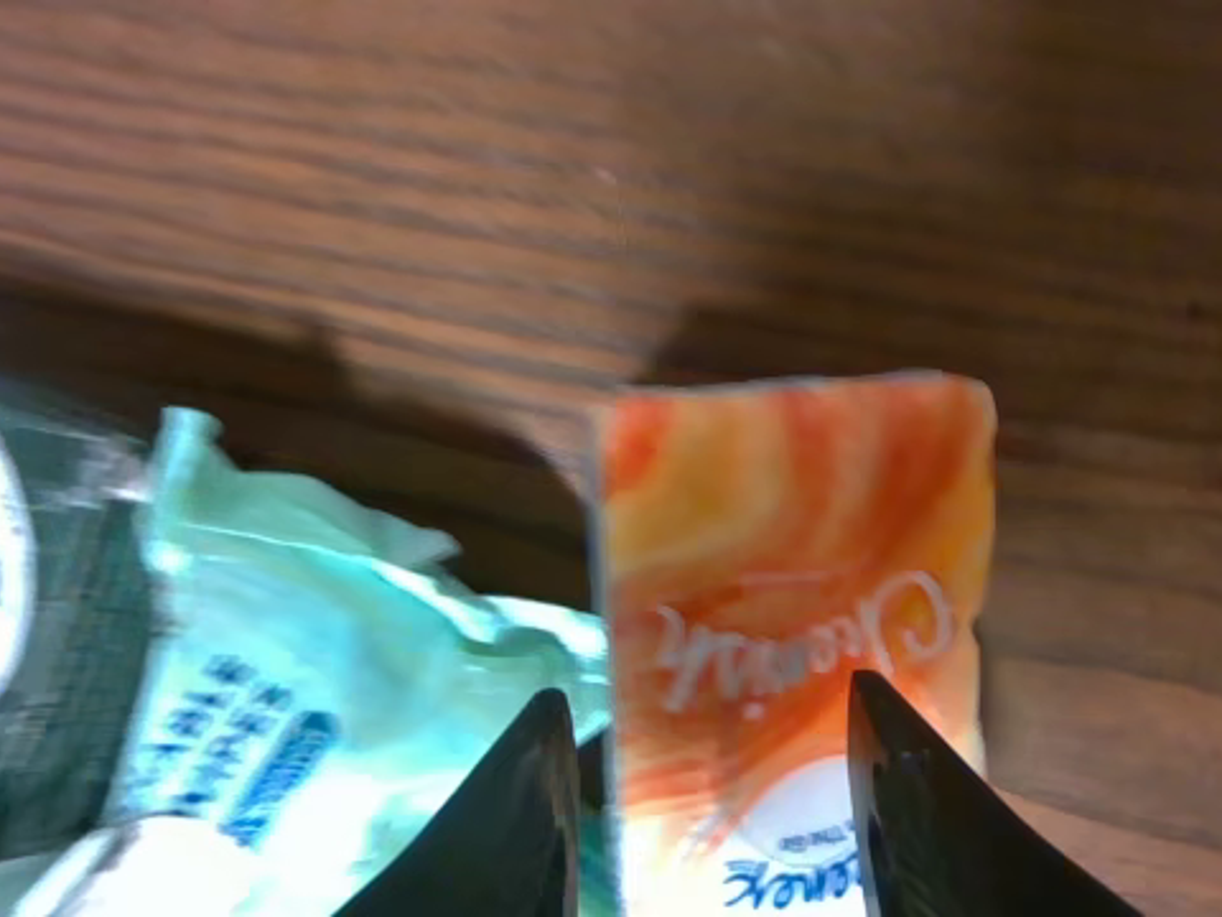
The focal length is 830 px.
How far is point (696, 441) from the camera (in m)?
0.10
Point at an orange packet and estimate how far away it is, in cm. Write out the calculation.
Location: (795, 523)
Endpoints: (612, 644), (976, 644)
Apparent size = 976 − 612 = 364 px
True size ≈ 4.9 cm
Distance = focal length × true size / apparent size = 830 × 4.9 / 364 = 11.2 cm
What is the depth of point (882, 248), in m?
0.13
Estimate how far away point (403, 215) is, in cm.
13.4
